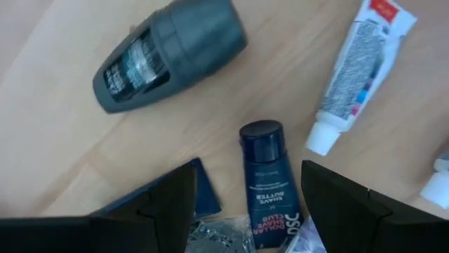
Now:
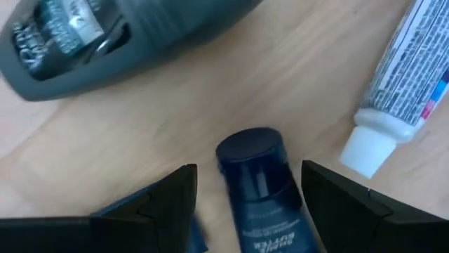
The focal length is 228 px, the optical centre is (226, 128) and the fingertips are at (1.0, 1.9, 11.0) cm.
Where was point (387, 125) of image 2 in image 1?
[330, 120]
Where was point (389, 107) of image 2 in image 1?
[331, 108]
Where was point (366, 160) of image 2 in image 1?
[321, 145]
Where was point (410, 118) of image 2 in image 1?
[344, 114]
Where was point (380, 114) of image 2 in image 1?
[325, 113]
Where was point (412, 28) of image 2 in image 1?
[343, 57]
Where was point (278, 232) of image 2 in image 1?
[273, 189]
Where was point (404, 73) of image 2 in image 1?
[339, 86]
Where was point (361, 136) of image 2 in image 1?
[318, 128]
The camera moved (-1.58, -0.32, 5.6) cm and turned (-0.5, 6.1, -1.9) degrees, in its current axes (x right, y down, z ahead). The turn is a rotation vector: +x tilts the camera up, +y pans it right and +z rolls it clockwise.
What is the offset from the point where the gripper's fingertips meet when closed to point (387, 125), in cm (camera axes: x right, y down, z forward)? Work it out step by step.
In image 1: (330, 120)
Lens distortion: small
With the camera's turn undone = (330, 120) rotated by (0.5, -6.1, 1.9) degrees = (302, 121)
Disparity in x = 302 - 387 = -85 px
Pixels from centre = 302 - 226 = 76 px
Depth = (focal length * move right - pixels from centre * move ahead) / disparity = (228 * (-1.58) - 76 * 5.6) / (-85) = (-360.24 - 425.6) / (-85) = -785.84 / (-85) = 9.2 cm
Right of the camera = (x - centre x) * depth / focal length = (387 - 226) * 9.2 / 228 = 6.5 cm
Down from the camera = (y - centre y) * depth / focal length = (125 - 128) * 9.2 / 228 = -0.1 cm
Offset = (right, down, depth) - fingertips = (6.5, -0.1, 9.2) - (1.0, 1.9, 11.0) = (5.5, -2.0, -1.8) cm
Between the fingers? no
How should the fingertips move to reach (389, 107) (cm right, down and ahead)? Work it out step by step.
In image 1: (331, 108)
Lens distortion: small
With the camera's turn undone = (331, 108) rotated by (0.5, -6.1, 1.9) degrees = (304, 110)
Disparity in x = 304 - 389 = -85 px
Pixels from centre = 304 - 226 = 78 px
Depth = (focal length * move right - pixels from centre * move ahead) / disparity = (228 * (-1.58) - 78 * 5.6) / (-85) = (-360.24 - 436.8) / (-85) = -797.04 / (-85) = 9.4 cm
Right of the camera = (x - centre x) * depth / focal length = (389 - 226) * 9.4 / 228 = 6.7 cm
Down from the camera = (y - centre y) * depth / focal length = (107 - 128) * 9.4 / 228 = -0.9 cm
Offset = (right, down, depth) - fingertips = (6.7, -0.9, 9.4) - (1.0, 1.9, 11.0) = (5.7, -2.8, -1.6) cm
Between the fingers? no
